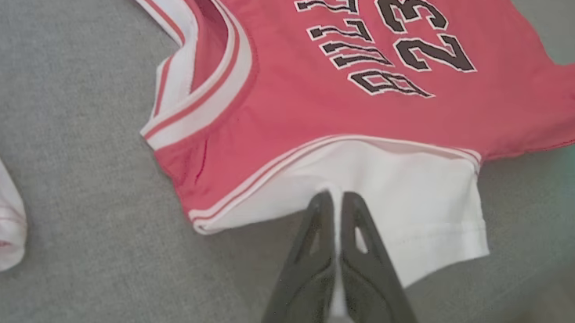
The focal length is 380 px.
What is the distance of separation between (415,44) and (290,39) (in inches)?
4.68

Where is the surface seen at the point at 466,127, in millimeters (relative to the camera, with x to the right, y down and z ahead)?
(137, -26, 279)

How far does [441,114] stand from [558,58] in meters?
0.260

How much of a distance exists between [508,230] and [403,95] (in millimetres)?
138

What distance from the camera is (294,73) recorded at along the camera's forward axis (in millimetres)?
255

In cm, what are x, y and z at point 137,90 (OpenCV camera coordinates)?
(-8.6, -4.1, 23.4)

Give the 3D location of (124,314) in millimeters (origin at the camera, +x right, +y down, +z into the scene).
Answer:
(-74, 71, 184)

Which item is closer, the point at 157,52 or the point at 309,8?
the point at 157,52

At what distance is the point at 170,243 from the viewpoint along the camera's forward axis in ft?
0.662

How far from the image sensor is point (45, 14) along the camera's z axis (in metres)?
0.243

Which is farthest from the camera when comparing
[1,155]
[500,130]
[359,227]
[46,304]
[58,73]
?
[500,130]

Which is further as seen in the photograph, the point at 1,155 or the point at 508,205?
the point at 508,205

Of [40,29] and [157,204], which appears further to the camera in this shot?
[40,29]

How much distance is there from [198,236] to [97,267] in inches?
1.86

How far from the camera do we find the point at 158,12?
258mm

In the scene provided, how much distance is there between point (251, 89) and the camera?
0.794 ft

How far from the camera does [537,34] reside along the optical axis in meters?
0.426

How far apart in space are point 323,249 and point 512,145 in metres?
0.265

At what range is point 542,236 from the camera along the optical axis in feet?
0.976

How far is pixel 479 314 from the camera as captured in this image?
254 millimetres

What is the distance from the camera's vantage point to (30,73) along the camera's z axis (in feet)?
0.726

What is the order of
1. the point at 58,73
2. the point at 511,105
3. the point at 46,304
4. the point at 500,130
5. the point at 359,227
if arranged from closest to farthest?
1. the point at 359,227
2. the point at 46,304
3. the point at 58,73
4. the point at 500,130
5. the point at 511,105

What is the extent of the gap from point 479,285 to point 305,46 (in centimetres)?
21.3
